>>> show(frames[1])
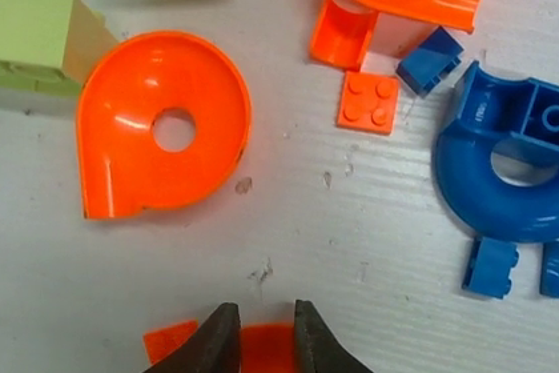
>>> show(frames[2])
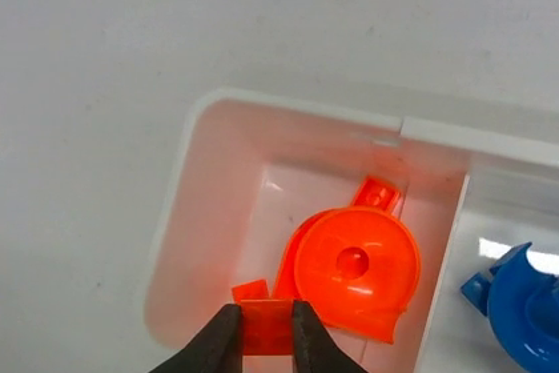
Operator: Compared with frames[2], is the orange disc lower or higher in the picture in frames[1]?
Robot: higher
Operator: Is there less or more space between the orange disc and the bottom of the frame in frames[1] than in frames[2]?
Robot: more
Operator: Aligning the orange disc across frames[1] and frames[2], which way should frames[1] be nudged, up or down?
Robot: down
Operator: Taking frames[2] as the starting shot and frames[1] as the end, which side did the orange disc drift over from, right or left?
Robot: right
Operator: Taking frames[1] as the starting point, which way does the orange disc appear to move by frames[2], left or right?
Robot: right
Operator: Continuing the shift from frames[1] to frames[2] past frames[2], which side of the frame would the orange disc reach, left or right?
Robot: right
